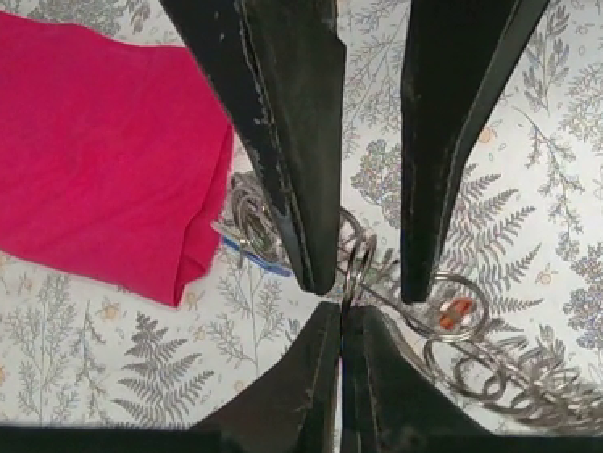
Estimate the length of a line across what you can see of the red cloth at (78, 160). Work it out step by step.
Actual span ~ 21.5 cm
Edges: (45, 265), (116, 42)
Apparent span = sqrt((116 - 45)**2 + (265 - 42)**2) = 234 px
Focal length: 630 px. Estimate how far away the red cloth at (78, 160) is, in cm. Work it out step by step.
Distance from the camera = focal length * actual span / apparent span = 630 * 21.5 / 234 = 57.9 cm
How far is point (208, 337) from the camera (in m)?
0.54
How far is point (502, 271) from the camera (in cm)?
49.4
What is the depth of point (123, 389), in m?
0.55
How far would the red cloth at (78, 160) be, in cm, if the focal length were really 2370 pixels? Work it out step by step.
Distance from the camera = focal length * actual span / apparent span = 2370 * 21.5 / 234 = 217.8 cm
